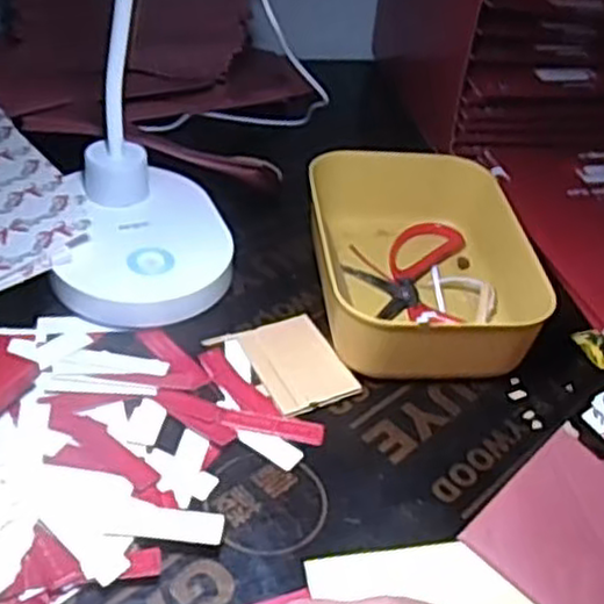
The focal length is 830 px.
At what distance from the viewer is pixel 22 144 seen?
60.0cm

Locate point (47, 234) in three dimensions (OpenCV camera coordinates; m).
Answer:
(-0.159, -0.043, 0.529)

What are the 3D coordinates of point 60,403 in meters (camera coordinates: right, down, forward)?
(-0.130, 0.055, 0.461)

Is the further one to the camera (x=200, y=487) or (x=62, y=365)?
(x=62, y=365)

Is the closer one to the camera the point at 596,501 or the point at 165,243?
the point at 596,501

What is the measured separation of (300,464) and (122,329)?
0.15 metres

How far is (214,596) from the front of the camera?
392 mm

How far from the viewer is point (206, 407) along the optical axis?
475mm

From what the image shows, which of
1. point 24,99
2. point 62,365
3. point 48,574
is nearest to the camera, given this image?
point 48,574

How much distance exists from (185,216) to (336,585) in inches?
10.92

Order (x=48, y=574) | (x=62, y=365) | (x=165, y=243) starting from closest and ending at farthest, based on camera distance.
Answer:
1. (x=48, y=574)
2. (x=62, y=365)
3. (x=165, y=243)

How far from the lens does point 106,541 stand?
1.310 ft

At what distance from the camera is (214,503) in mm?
430

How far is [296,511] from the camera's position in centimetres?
43.1

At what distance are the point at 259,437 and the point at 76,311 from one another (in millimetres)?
149

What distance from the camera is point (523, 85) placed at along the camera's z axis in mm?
676

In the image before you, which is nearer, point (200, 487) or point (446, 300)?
point (200, 487)

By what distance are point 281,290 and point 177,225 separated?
0.08 m

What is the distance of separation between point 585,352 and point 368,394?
15.5cm

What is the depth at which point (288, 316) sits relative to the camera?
54.6 centimetres

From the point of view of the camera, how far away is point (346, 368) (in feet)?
1.66

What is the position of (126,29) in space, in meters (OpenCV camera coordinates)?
(-0.109, -0.169, 0.516)

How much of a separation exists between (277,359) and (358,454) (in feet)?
0.27
